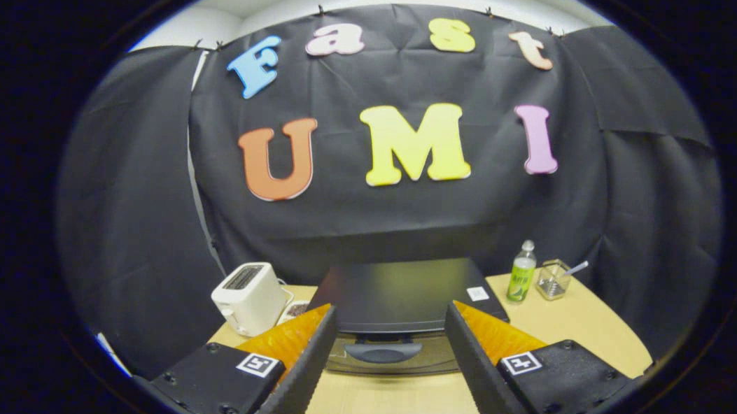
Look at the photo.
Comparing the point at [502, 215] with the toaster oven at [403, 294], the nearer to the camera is the toaster oven at [403, 294].
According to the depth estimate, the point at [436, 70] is 66.2 centimetres from the camera.
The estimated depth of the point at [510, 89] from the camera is 62.5 centimetres.
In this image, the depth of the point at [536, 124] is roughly 62.9 centimetres.
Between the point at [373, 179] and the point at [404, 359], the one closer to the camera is the point at [404, 359].
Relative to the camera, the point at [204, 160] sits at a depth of 72.2 centimetres.
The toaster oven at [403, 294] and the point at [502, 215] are 55.8 centimetres apart.
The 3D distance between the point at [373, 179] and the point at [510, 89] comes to 66.0 centimetres.
